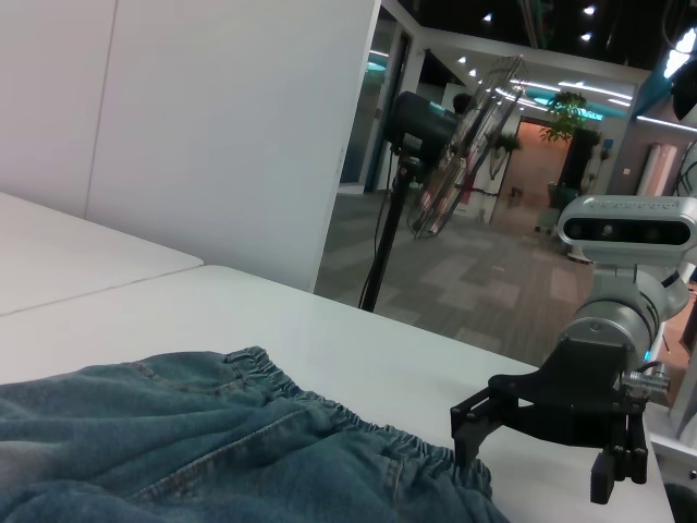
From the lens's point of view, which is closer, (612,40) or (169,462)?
(169,462)

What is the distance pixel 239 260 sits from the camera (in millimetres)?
984

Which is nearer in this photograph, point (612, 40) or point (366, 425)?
point (366, 425)

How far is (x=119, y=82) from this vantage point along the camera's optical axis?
99.1 centimetres

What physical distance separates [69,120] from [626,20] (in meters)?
5.717

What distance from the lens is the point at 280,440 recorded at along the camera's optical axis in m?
0.428

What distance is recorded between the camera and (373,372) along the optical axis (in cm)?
66.4

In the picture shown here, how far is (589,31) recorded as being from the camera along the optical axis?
573.8 cm

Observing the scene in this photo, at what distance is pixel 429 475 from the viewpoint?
0.452m

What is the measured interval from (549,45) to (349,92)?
551.1 cm

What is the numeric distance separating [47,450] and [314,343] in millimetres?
380

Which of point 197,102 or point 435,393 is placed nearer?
point 435,393

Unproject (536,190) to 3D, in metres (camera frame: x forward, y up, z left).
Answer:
(5.948, 0.667, -1.737)

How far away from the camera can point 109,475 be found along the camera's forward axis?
1.175 ft

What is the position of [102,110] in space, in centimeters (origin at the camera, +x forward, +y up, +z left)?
(100.5, 23.2, 35.8)

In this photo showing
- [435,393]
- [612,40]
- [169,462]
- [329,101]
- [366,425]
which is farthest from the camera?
[612,40]

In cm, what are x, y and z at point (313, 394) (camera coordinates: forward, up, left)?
(52.0, -10.2, 2.2)

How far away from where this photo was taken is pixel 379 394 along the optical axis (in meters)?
0.612

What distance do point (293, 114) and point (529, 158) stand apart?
210.16 inches

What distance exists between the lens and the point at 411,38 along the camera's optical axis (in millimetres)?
6042

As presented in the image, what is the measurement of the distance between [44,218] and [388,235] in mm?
1023

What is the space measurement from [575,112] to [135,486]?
6083 millimetres

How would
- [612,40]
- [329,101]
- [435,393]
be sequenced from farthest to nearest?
[612,40]
[329,101]
[435,393]
